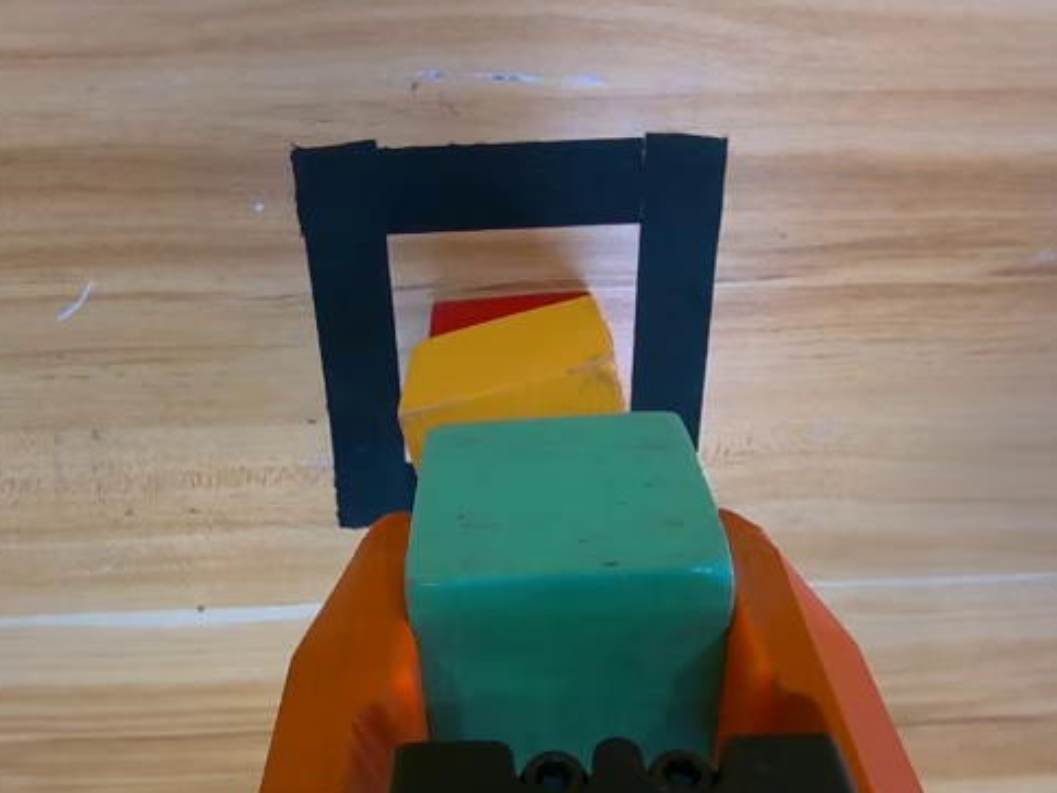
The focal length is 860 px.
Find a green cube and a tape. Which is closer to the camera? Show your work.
Green cube: at (564, 564), depth ~ 10.3 cm
Tape: at (509, 180), depth ~ 20.5 cm
Compare the depths: 10.3 < 20.5
Answer: green cube
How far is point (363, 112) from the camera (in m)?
0.196
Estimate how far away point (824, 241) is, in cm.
21.5
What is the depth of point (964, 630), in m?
0.278
